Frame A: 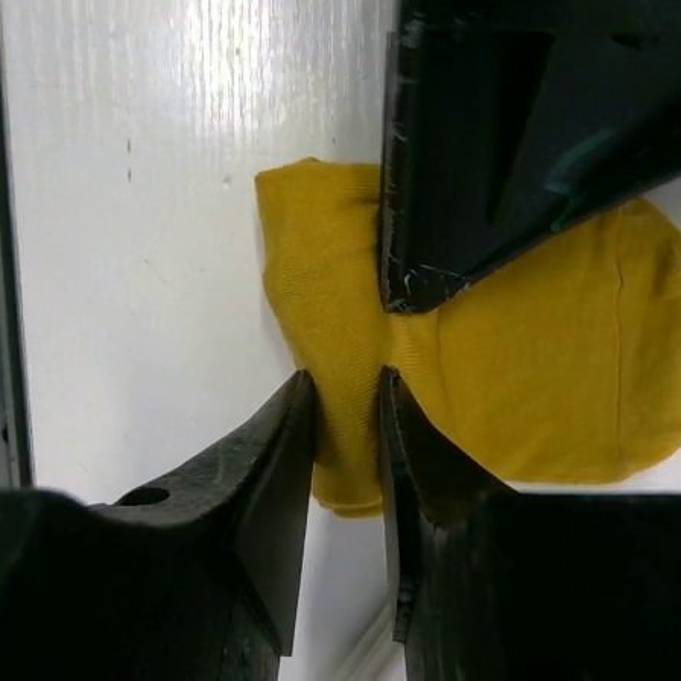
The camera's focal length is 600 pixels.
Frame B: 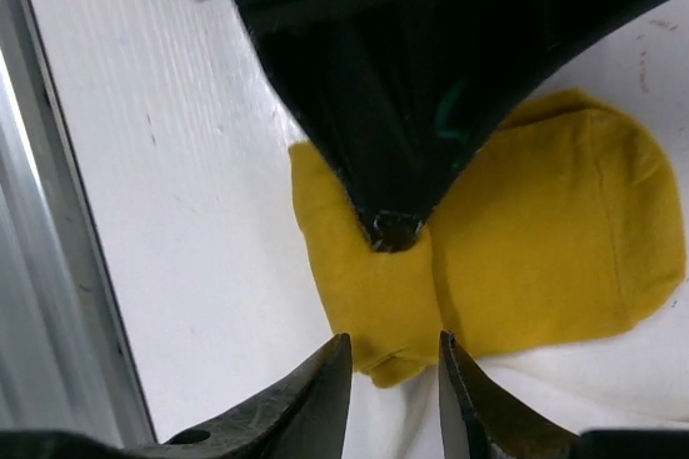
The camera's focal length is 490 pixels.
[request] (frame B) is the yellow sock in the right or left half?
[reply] right
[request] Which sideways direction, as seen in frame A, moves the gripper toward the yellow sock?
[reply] right
